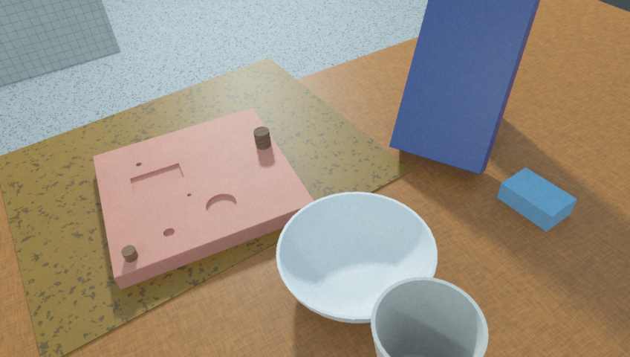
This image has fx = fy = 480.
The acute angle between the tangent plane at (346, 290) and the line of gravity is 90°.
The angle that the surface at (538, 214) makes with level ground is 90°.
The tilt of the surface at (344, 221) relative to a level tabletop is 42°.
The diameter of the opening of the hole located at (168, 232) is 1.2 centimetres.
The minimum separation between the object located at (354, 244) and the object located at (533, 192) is 12.0 centimetres.
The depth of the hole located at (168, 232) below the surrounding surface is 0.4 centimetres.
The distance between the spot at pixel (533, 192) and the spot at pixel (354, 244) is 20.2 centimetres.
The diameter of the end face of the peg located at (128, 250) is 1.4 centimetres.
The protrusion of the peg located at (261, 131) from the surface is 2.2 centimetres.
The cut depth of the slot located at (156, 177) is 0.4 centimetres.
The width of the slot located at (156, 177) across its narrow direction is 3.0 centimetres.
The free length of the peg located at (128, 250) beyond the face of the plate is 1.1 centimetres.
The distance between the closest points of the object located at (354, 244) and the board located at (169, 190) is 2.1 centimetres.
